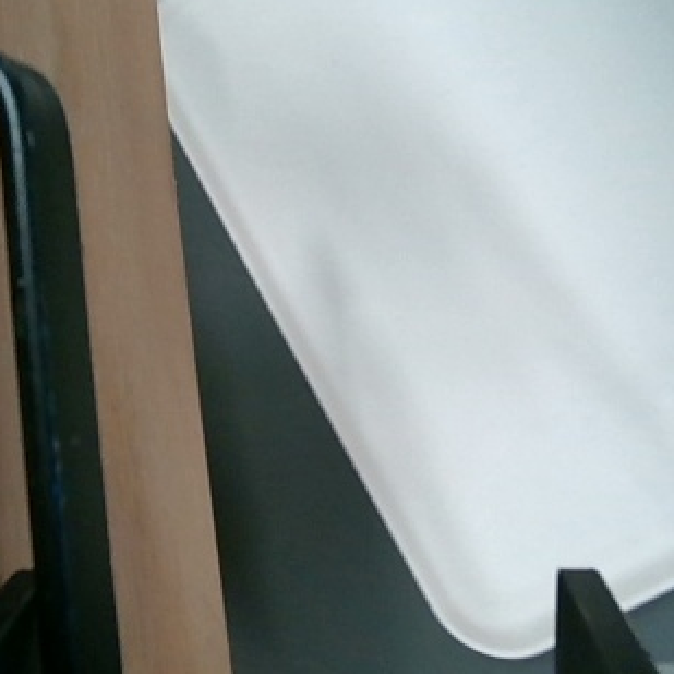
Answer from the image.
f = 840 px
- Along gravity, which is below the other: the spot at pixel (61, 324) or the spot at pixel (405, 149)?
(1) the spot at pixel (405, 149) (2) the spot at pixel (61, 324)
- (1) the spot at pixel (405, 149)
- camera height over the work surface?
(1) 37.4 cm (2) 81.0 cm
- (1) 37.4 cm
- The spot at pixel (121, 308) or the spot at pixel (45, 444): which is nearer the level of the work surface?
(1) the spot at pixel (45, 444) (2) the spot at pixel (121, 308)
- (2) the spot at pixel (121, 308)
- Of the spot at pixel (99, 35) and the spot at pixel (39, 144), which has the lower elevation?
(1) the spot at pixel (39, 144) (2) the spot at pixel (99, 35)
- (2) the spot at pixel (99, 35)
